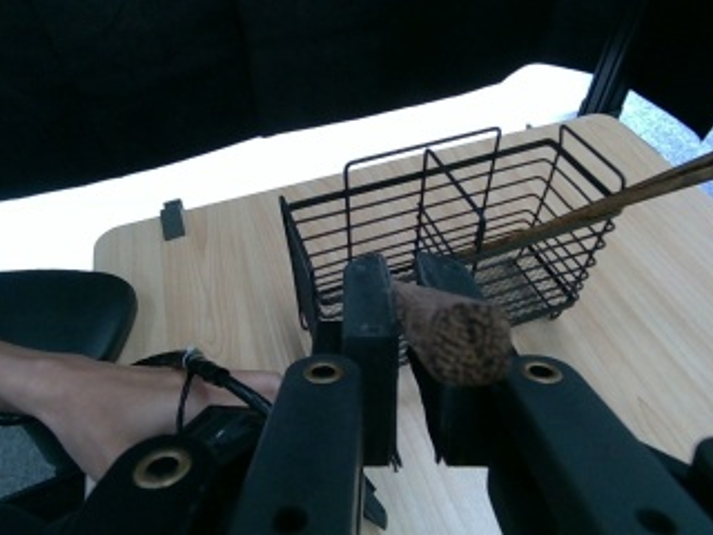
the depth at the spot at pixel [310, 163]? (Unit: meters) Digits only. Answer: 1.386
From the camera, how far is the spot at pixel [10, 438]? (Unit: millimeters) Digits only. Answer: 1024
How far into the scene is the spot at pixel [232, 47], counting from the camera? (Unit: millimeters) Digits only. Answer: 1090
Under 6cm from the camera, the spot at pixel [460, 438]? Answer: no
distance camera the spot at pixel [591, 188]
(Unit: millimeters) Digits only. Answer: 504
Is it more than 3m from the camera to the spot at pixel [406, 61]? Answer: no
